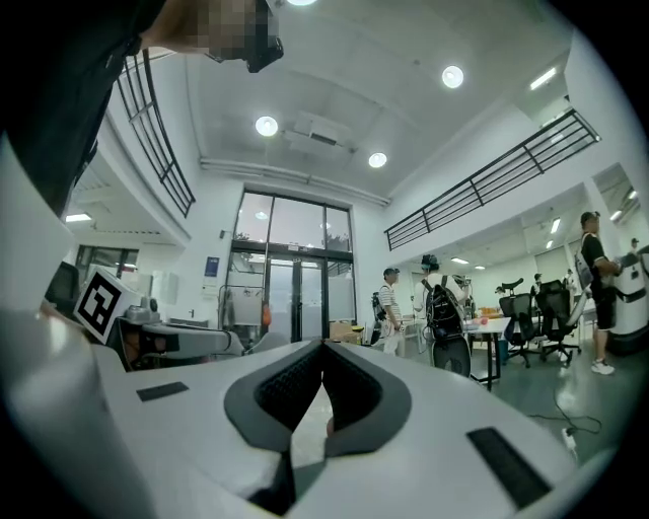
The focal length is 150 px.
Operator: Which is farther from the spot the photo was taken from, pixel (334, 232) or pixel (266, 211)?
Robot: pixel (334, 232)
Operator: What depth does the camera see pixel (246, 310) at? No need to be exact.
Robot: 3.3m
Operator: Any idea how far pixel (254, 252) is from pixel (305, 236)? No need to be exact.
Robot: 1.5m
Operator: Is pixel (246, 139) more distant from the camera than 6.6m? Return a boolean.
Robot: false
